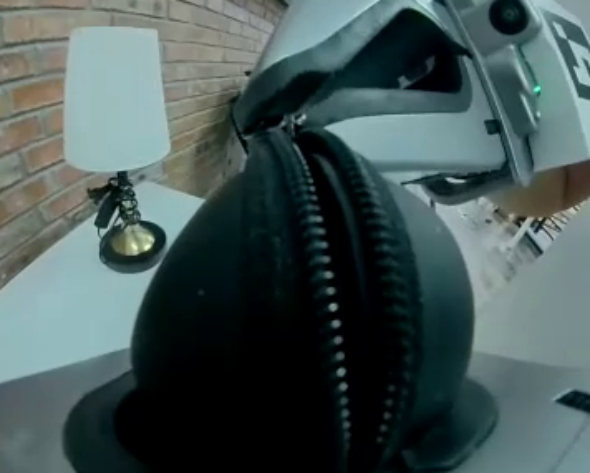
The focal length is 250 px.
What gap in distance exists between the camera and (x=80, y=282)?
0.353 m

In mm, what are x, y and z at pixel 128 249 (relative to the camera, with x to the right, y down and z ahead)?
(-294, 29, 392)

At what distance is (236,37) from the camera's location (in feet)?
2.689

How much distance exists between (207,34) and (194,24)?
3.54 inches

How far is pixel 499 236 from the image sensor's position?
9.798 ft

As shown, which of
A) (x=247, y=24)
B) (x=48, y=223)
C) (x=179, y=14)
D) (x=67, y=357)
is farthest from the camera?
(x=247, y=24)

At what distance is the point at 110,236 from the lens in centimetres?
39.5

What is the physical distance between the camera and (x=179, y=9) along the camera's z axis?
0.484 m

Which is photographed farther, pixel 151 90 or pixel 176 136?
pixel 176 136

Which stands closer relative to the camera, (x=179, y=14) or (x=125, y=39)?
(x=125, y=39)

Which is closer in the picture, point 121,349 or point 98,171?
point 98,171

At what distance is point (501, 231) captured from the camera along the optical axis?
3.090m

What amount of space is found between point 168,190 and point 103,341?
17.16 inches

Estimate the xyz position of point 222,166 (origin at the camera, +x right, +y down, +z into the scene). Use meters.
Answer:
(-0.370, -0.357, 1.218)

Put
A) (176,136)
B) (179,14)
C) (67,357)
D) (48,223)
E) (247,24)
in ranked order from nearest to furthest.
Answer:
(67,357) < (48,223) < (179,14) < (176,136) < (247,24)

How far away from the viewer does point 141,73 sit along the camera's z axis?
0.245 meters

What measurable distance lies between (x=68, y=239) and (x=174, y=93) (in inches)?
20.41

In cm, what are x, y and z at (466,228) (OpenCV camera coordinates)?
(224.2, -7.2, 294.6)

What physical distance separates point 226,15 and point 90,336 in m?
1.035

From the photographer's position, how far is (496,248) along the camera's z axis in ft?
8.981

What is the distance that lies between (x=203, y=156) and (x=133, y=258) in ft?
2.288

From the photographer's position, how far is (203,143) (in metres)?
0.934

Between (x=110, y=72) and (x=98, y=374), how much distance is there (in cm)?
39.4
